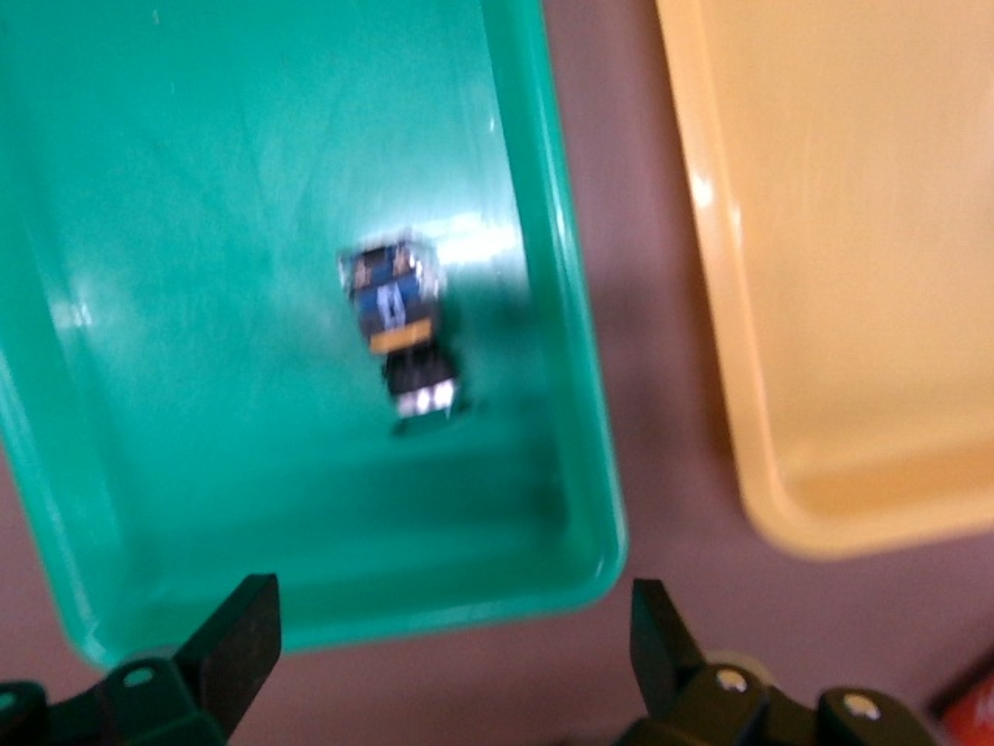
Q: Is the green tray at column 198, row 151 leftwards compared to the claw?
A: yes
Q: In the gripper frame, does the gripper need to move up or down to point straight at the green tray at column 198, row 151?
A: up
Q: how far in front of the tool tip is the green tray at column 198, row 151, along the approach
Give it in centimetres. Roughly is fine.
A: 11 cm
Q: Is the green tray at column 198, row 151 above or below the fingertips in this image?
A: above
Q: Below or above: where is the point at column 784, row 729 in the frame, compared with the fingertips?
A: below
